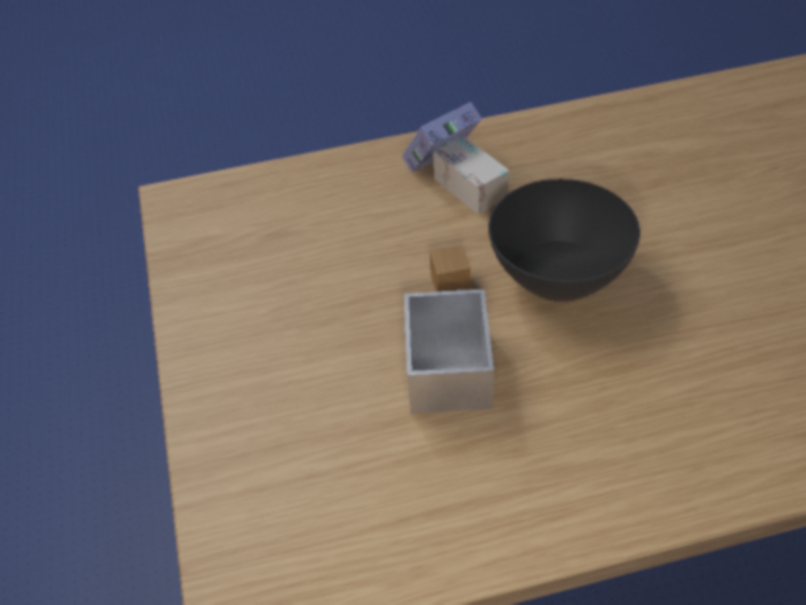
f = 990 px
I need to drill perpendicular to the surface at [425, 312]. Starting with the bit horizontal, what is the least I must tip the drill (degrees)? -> 0
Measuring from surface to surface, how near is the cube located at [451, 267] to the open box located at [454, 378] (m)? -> 0.051
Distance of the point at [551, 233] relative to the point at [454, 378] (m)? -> 0.278
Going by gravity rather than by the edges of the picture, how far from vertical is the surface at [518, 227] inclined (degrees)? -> 32
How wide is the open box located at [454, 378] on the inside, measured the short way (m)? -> 0.078
